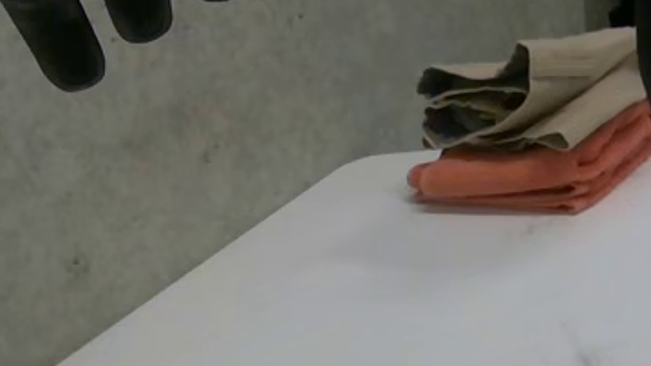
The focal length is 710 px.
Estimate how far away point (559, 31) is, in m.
1.544
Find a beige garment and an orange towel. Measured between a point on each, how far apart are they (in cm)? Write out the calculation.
Beige garment: at (525, 100), depth ≈ 59.8 cm
Orange towel: at (541, 180), depth ≈ 60.7 cm
Difference across the image ≈ 6.8 cm
Depth difference = 60.7 - 59.8 = 0.9 cm
Total distance = √(difference across the image² + depth difference²) = √(6.8² + 0.9²) = 6.9 cm
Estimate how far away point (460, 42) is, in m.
1.241
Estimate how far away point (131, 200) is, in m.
0.758
